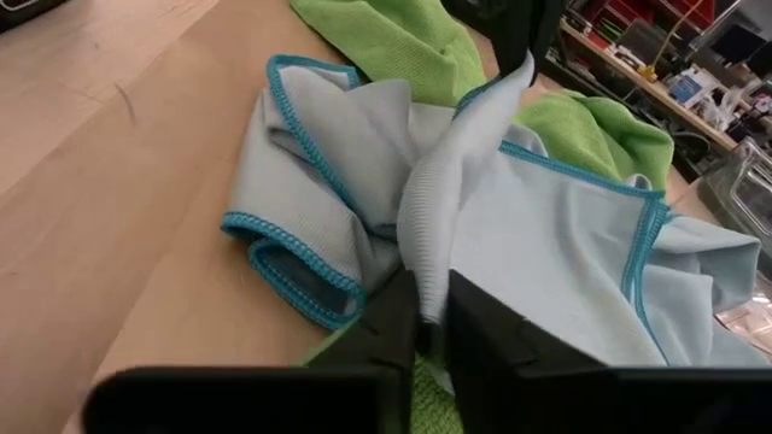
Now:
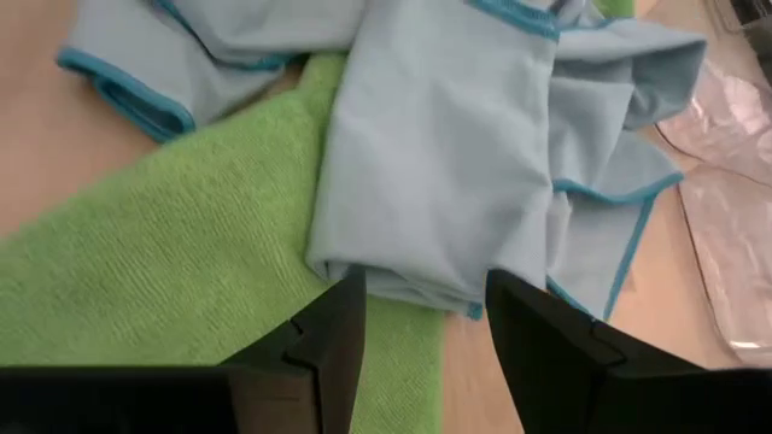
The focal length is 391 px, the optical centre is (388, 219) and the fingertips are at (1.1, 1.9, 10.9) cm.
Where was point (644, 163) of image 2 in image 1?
[736, 356]
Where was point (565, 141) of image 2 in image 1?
[667, 329]
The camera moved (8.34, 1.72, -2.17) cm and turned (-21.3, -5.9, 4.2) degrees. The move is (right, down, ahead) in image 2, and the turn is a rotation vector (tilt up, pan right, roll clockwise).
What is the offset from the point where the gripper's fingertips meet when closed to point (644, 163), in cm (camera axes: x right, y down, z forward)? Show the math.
Same point in image 1: (736, 356)
Lens distortion: small
Without the rotation = (736, 356) rotated by (21.3, 5.9, -4.2) degrees = (800, 183)
Parallax in x = 800 − 644 = 156 px
Pixels from centre = 800 − 388 = 412 px
Depth = (focal length × move right − pixels from centre × move ahead) / parallax = (391 × 8.34 − 412 × (-2.17)) / 156 = (3260.94 − (-894.04)) / 156 = 4154.98 / 156 = 26.6 cm
Right of the camera ≈ 17.7 cm
Down from the camera ≈ -3.9 cm
Offset = (right, down, depth) − fingertips = (17.7, -3.9, 26.6) − (1.1, 1.9, 10.9) = (16.6, -5.8, 15.7) cm
If I closed now, would that point be between the fingertips? no
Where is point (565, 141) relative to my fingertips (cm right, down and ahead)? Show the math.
Same point in image 1: (667, 329)
Lens distortion: small
Without the rotation = (667, 329) rotated by (21.3, 5.9, -4.2) degrees = (727, 160)
Parallax in x = 727 − 565 = 162 px
Pixels from centre = 727 − 388 = 339 px
Depth = (focal length × move right − pixels from centre × move ahead) / parallax = (391 × 8.34 − 339 × (-2.17)) / 162 = (3260.94 − (-735.63)) / 162 = 3996.57 / 162 = 24.7 cm
Right of the camera = (x − centre x) × depth / focal length = (565 − 388) × 24.7 / 391 = 11.2 cm
Down from the camera = (y − centre y) × depth / focal length = (141 − 219) × 24.7 / 391 = -4.9 cm
Offset = (right, down, depth) − fingertips = (11.2, -4.9, 24.7) − (1.1, 1.9, 10.9) = (10.1, -6.8, 13.8) cm
If I closed now, would that point be between the fingertips? no
